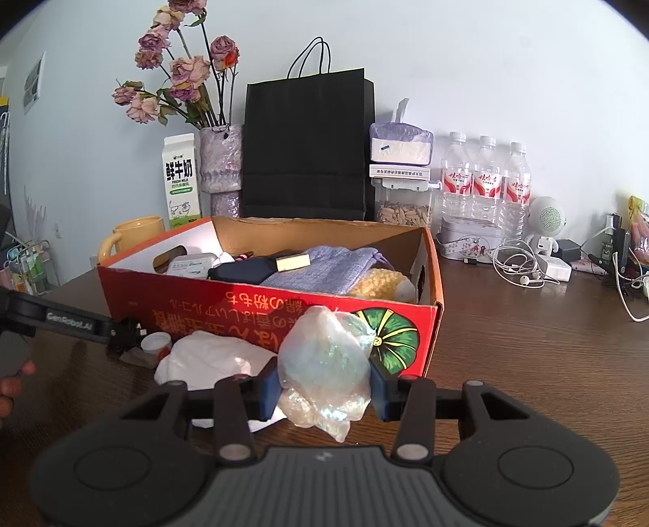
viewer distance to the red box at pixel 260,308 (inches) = 8
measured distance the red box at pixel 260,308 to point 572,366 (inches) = 11
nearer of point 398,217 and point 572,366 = point 572,366
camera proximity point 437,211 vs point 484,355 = point 484,355
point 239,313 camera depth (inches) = 8
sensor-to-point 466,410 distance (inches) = 3
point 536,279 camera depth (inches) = 15
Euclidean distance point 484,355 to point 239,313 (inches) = 8
